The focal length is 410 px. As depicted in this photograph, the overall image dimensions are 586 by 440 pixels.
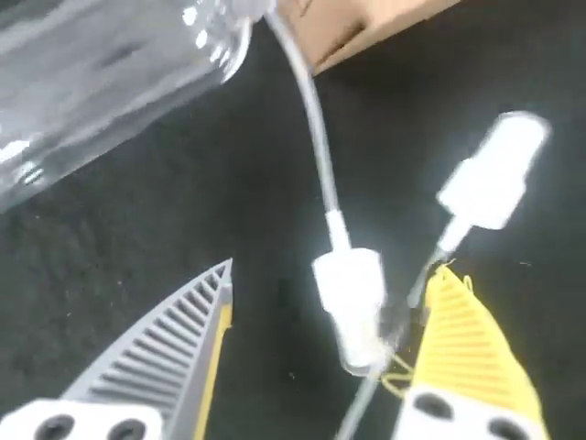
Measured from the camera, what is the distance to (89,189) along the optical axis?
168mm

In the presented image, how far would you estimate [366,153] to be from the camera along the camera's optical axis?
18.3cm

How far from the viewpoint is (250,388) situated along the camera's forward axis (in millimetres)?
171

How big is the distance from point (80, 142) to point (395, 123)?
0.133 meters

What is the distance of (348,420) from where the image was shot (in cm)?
17.5

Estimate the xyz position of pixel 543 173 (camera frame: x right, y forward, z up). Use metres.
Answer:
(0.113, 0.188, 0.022)

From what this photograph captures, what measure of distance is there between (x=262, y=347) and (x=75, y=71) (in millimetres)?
136

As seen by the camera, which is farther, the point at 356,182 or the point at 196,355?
the point at 356,182

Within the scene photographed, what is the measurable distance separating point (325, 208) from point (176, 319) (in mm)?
93

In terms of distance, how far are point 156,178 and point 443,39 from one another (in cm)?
14.1

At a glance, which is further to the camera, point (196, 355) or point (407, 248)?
point (407, 248)

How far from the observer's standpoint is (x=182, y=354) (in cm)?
9.5

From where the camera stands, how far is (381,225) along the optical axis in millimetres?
181

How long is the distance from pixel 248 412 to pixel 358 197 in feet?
0.332

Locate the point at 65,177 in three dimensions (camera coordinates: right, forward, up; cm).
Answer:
(-9.2, 16.7, 1.8)

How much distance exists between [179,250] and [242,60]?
3.36 inches

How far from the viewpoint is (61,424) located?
71 mm

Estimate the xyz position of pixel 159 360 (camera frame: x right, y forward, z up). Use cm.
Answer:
(-2.9, 9.2, -3.0)

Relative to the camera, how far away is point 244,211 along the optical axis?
0.176 metres

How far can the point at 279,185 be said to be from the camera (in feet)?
0.586

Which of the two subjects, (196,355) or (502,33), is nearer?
(196,355)
